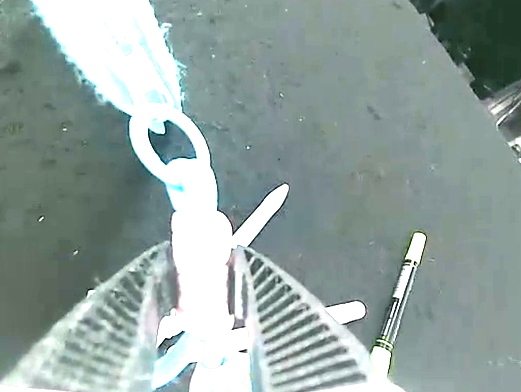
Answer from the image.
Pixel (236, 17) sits 36.7 cm from the camera.
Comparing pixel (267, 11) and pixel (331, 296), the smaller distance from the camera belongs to pixel (331, 296).
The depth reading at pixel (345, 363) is 9.2 cm.
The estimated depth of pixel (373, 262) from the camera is 35.3 cm.
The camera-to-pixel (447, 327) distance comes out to 36.3 cm.
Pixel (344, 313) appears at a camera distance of 32.9 cm.
